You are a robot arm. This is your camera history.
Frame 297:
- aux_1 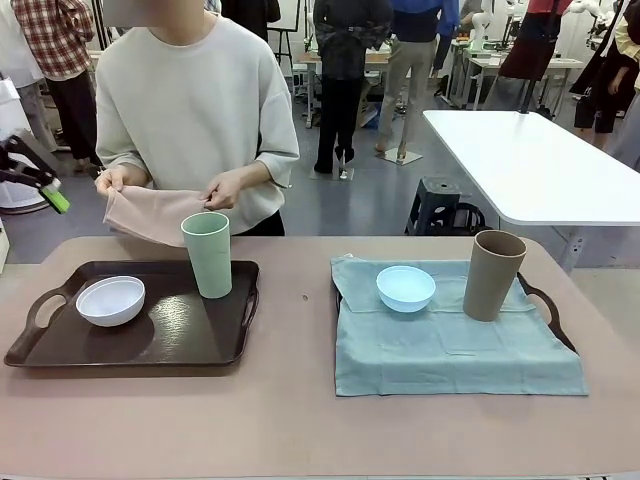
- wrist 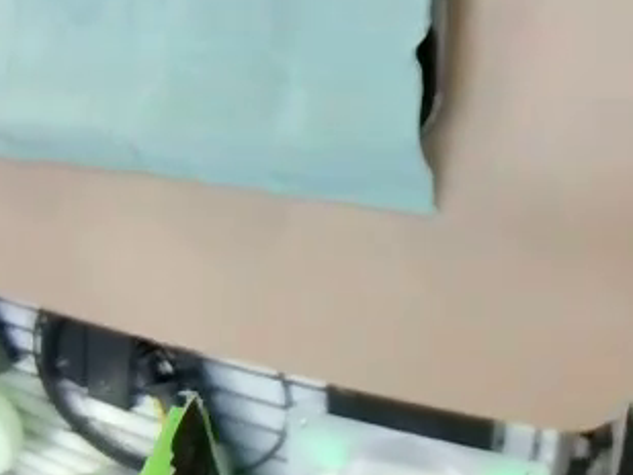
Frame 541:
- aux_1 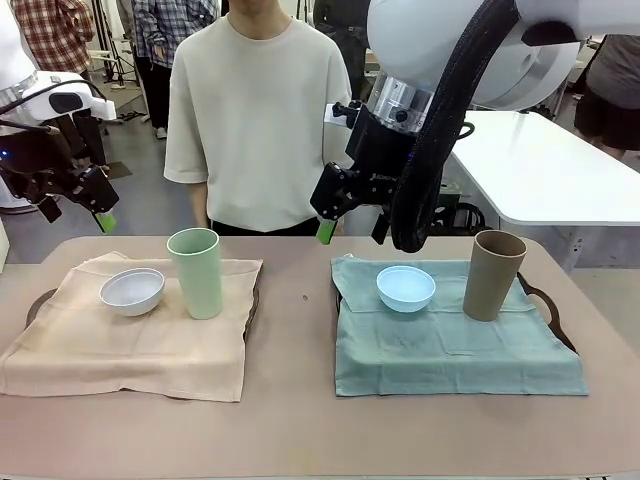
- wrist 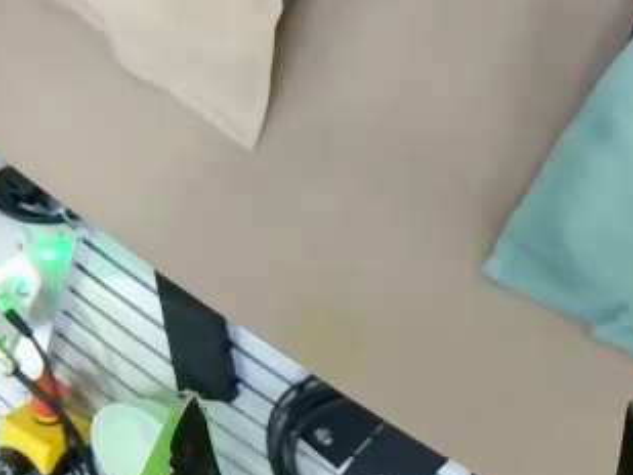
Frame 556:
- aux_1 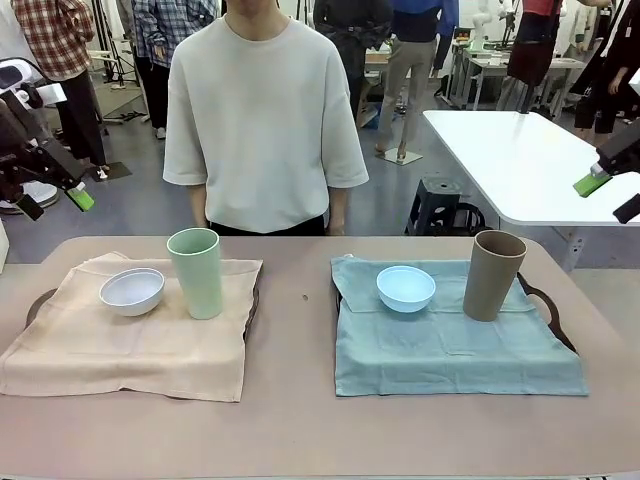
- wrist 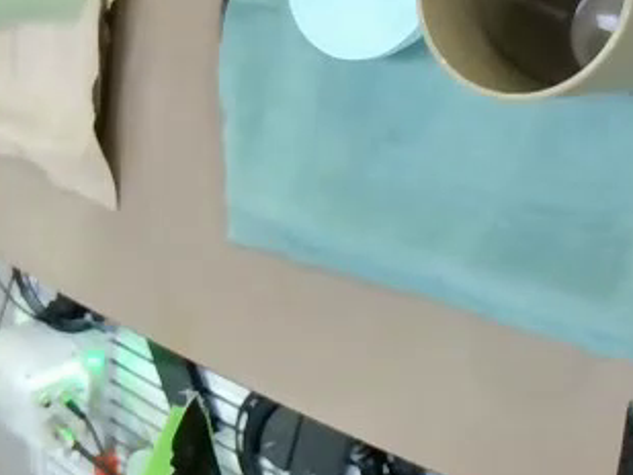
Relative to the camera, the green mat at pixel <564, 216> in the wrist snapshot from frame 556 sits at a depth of 40.8 cm.
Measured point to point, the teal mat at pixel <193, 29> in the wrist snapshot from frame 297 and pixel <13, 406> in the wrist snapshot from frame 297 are 62.2 cm apart.
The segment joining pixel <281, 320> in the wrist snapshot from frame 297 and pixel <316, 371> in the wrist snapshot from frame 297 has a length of 4.0 cm.
